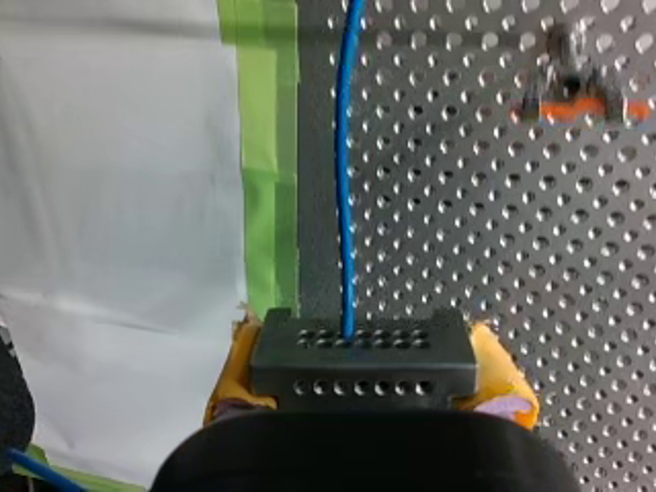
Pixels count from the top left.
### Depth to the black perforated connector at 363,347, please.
0.116 m

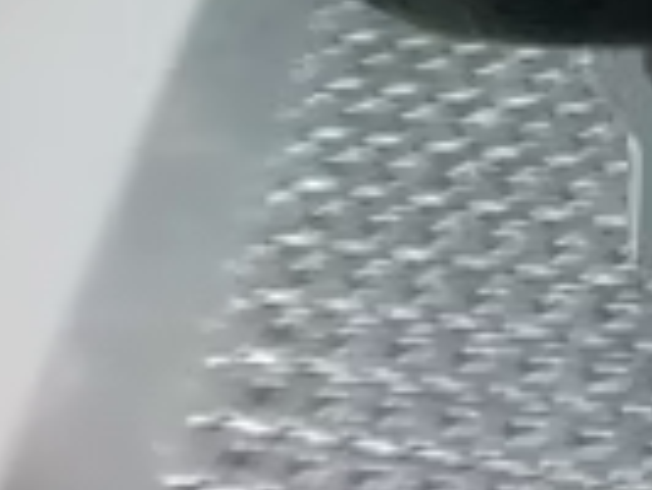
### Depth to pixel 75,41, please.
0.564 m

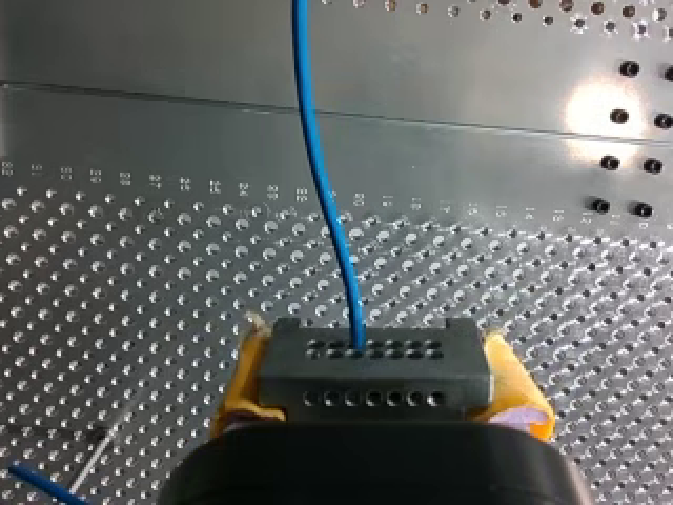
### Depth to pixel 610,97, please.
0.413 m

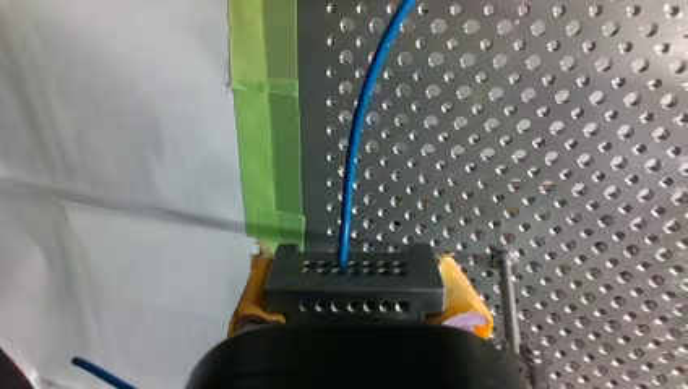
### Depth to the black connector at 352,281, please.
0.111 m

